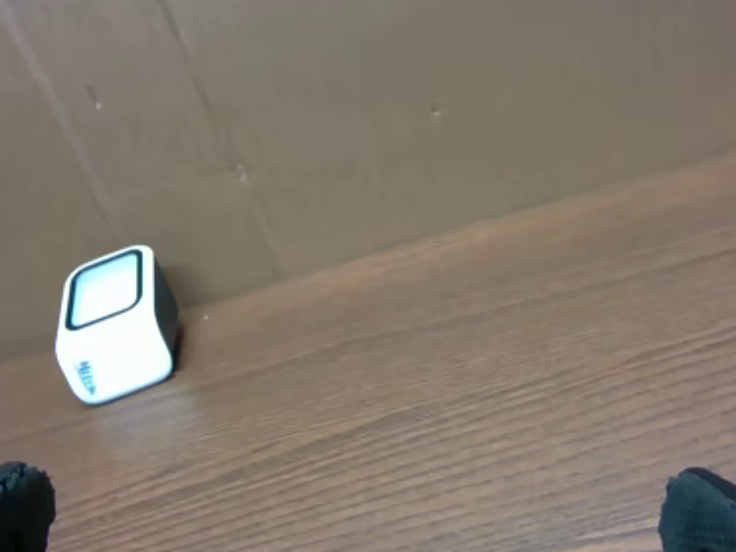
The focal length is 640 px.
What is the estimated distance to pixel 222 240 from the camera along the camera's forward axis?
651 mm

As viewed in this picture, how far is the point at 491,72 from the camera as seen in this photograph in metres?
0.564

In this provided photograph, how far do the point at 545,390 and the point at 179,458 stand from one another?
0.251 metres

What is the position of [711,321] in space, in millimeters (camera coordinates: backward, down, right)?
(-391, 27, 209)

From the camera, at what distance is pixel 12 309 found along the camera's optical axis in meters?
0.702

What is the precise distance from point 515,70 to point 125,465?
1.481 ft

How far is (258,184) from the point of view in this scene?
62.2 centimetres

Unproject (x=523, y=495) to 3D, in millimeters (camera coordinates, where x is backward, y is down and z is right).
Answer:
(-323, 109, 78)

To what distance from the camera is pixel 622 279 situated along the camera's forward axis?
0.460 metres

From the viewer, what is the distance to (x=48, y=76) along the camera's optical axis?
582mm

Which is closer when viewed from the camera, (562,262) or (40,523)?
(40,523)

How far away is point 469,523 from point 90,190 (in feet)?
1.632

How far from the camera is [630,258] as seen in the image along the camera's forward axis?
1.578 ft

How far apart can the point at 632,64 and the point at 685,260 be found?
20.2 centimetres

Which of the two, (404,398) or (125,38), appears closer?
(404,398)

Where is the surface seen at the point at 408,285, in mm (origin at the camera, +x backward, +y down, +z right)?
(-558, 8, 35)

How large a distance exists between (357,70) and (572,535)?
0.420 metres

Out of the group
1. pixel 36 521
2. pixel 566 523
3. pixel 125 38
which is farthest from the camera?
pixel 125 38

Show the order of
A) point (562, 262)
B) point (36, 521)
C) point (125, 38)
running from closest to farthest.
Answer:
point (36, 521) → point (562, 262) → point (125, 38)

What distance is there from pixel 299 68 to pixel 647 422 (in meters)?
0.407

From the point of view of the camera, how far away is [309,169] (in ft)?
2.008

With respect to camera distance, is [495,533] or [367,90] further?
[367,90]

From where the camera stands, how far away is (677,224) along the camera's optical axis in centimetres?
50.2
